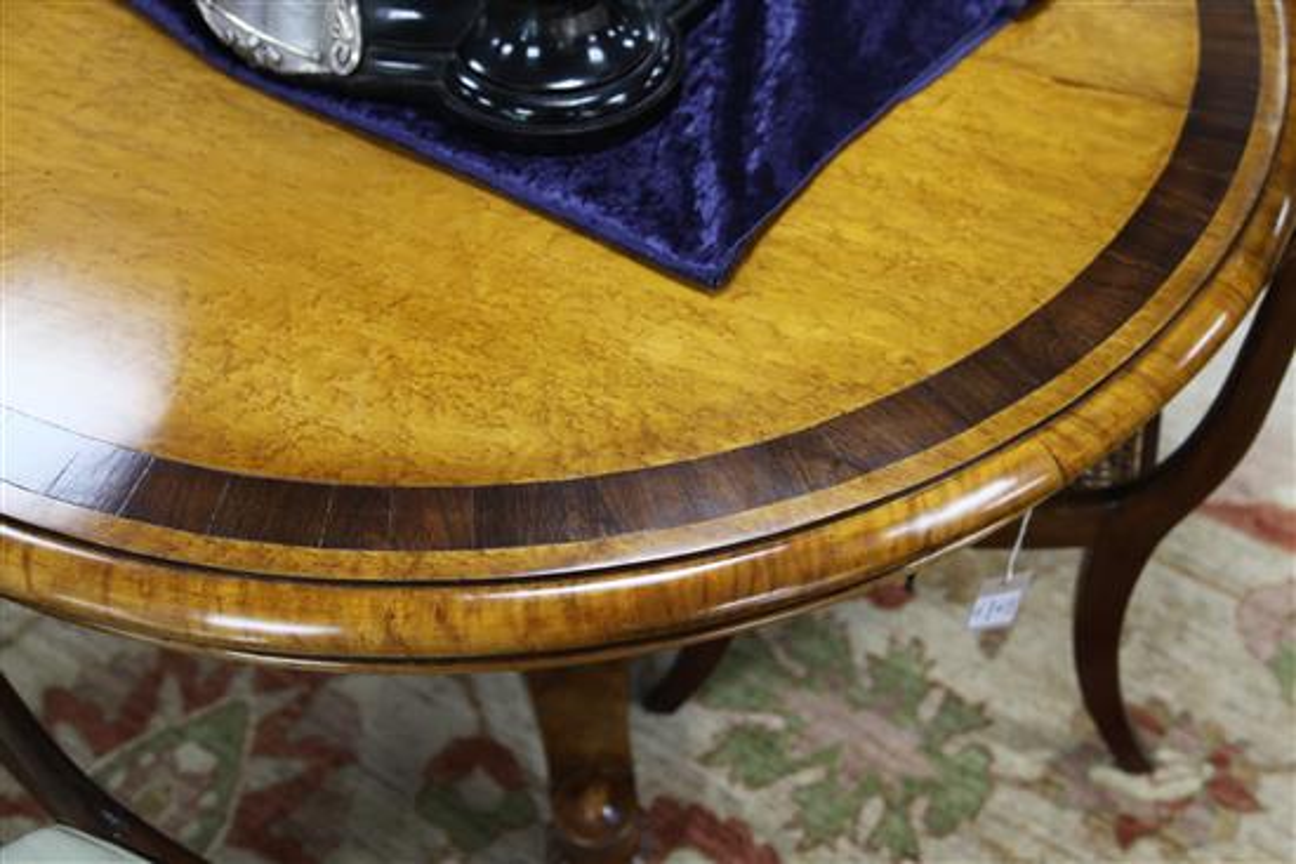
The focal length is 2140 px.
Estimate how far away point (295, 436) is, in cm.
130.4
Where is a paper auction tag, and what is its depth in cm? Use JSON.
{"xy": [1002, 592], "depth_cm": 159.2}
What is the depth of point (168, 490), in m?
1.279
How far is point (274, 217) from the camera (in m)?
1.426
